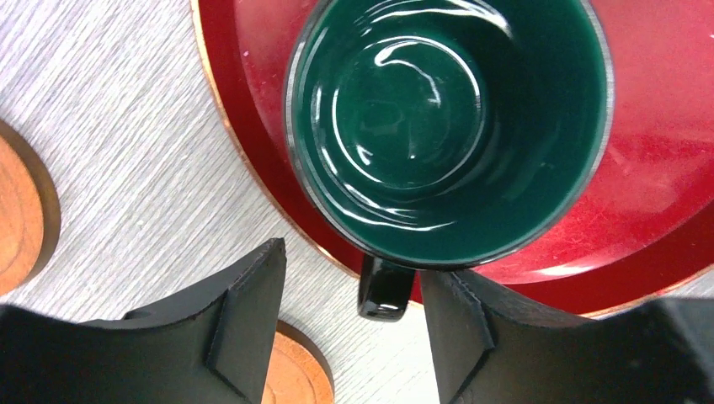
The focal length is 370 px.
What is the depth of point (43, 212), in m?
0.182
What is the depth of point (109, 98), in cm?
17.9
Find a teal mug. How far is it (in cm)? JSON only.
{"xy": [450, 92], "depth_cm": 13.7}
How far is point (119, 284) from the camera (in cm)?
20.3
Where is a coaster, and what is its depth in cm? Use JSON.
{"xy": [28, 194], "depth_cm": 17.9}
